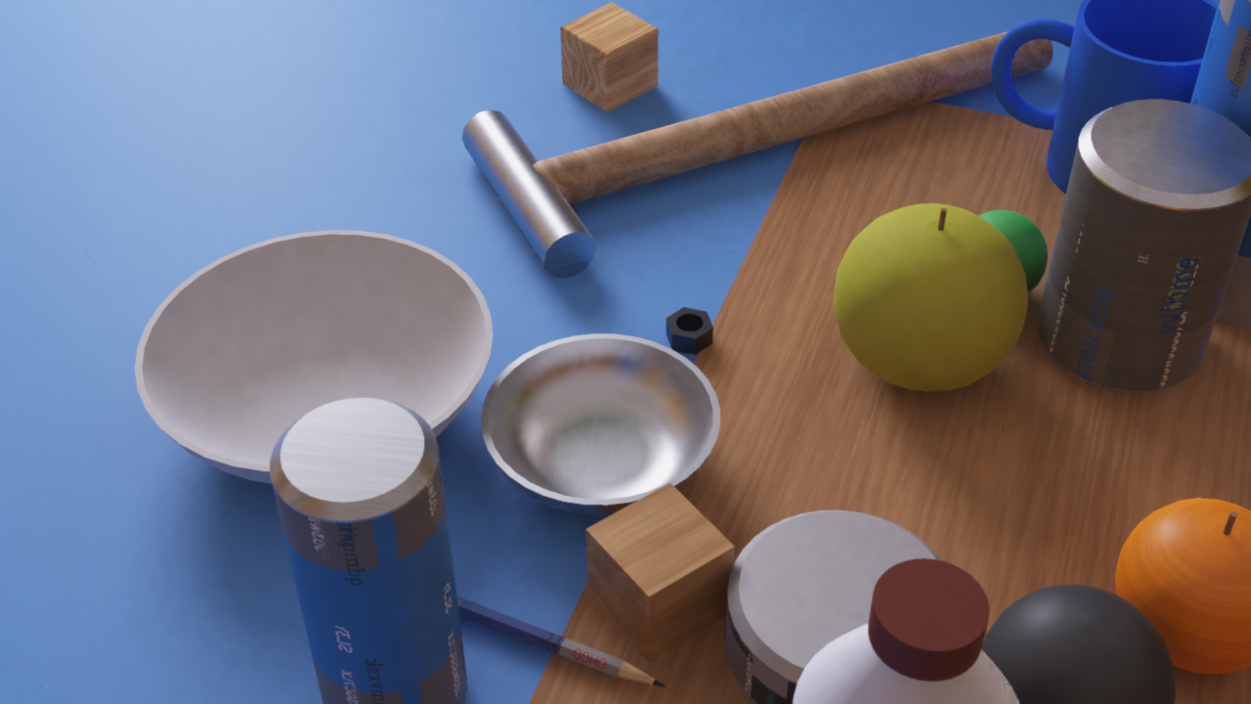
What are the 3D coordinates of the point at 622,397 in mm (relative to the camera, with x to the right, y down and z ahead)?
(-1, 20, 701)

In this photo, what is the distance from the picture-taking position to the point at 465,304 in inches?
27.85

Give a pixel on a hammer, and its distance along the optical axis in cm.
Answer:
(708, 141), 81.7 cm

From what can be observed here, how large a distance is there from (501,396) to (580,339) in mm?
44

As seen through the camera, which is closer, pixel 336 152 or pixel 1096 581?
pixel 1096 581

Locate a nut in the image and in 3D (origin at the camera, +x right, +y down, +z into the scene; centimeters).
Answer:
[689,323], at (2.9, -1.3, 73.9)

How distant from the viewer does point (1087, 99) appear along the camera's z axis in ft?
2.544

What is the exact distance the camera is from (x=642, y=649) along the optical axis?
607 mm

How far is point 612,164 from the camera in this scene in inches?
31.52

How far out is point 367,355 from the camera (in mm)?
726

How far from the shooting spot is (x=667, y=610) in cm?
59.4

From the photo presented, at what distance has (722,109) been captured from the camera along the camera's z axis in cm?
87.3

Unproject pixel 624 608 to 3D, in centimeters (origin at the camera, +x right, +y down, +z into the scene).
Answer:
(-0.1, 9.6, 60.5)

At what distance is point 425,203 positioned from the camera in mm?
814

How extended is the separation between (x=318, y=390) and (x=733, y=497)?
0.190m

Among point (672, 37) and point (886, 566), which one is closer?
point (886, 566)

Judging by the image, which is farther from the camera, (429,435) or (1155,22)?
(1155,22)

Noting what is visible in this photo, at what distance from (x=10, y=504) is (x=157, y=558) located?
74 millimetres

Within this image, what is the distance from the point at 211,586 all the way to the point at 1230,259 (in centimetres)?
43.6
